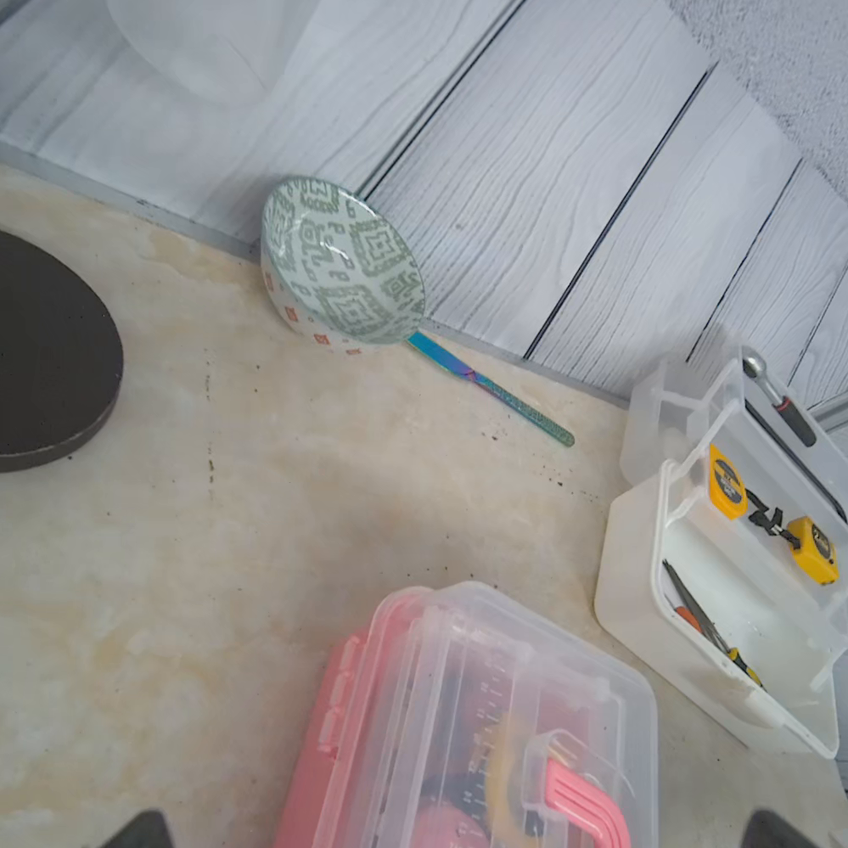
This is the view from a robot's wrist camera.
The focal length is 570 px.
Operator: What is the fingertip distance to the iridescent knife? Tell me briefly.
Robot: The iridescent knife sits 16.6 inches from the gripper's fingertips.
